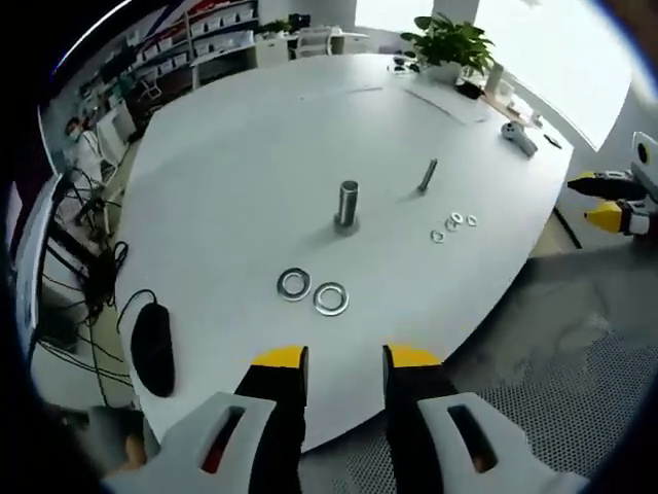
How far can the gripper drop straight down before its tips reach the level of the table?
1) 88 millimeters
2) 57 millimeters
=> 1) 88 millimeters
